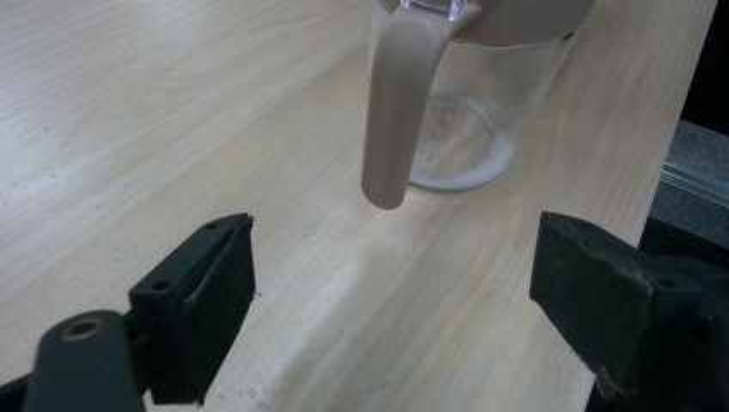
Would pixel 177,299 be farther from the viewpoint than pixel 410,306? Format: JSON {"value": false}
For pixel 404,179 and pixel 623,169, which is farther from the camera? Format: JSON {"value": "pixel 623,169"}
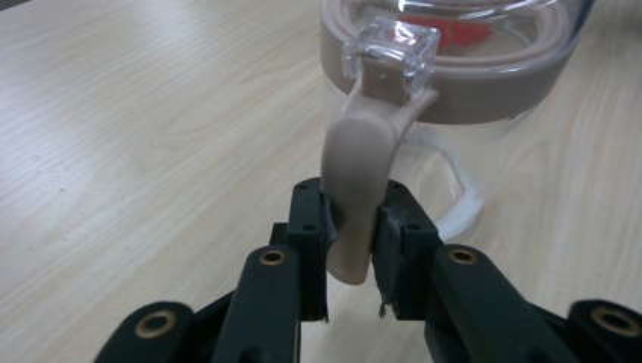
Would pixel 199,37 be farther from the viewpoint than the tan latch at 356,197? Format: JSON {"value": true}
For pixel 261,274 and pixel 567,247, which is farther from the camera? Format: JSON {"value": "pixel 567,247"}
